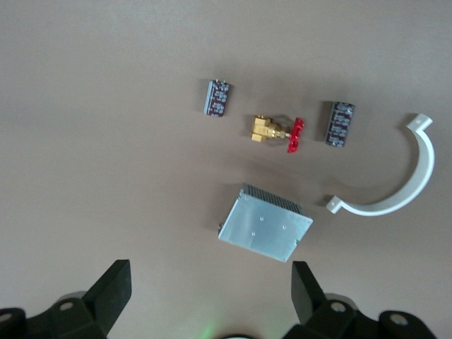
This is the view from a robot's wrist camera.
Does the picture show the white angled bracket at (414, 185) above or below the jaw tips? Above.
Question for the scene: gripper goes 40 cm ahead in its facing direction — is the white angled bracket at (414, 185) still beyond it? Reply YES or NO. NO.
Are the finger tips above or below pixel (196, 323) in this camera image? Above.
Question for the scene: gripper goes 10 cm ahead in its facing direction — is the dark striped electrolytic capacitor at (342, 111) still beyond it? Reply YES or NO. YES.
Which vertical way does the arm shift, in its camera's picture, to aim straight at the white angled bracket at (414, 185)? Up.
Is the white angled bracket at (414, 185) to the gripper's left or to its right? Right.
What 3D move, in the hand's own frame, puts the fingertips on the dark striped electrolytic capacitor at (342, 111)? 17.1 cm to the right, then 12.9 cm up, then 23.2 cm forward.
